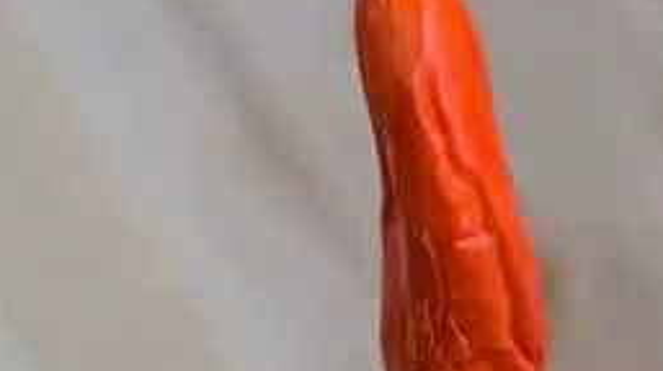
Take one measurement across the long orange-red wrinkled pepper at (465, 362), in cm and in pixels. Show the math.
Physical span: about 1.7 cm
Edge pixels: (385, 370), (542, 356)
Span in the image = sqrt((542 - 385)^2 + (370 - 356)^2) = 158 px
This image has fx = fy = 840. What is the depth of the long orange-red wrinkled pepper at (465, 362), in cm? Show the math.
Distance = focal length * physical span / span in the image = 840 * 1.7 / 158 = 9.0 cm
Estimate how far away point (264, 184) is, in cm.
20.4
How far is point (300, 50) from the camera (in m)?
0.203
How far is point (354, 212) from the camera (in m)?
0.199
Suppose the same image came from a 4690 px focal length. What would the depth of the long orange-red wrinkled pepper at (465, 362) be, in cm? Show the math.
Distance = focal length * physical span / span in the image = 4690 * 1.7 / 158 = 50.5 cm
